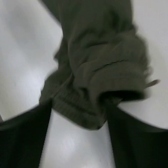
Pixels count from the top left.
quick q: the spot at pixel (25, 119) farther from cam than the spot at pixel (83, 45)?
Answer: Nope.
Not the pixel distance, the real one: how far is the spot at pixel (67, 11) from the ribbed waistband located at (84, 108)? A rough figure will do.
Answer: Approx. 0.22 metres.
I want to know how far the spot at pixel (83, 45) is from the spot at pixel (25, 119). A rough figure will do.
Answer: Approx. 0.23 metres.
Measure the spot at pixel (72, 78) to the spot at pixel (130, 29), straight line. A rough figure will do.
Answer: Approx. 0.17 metres.
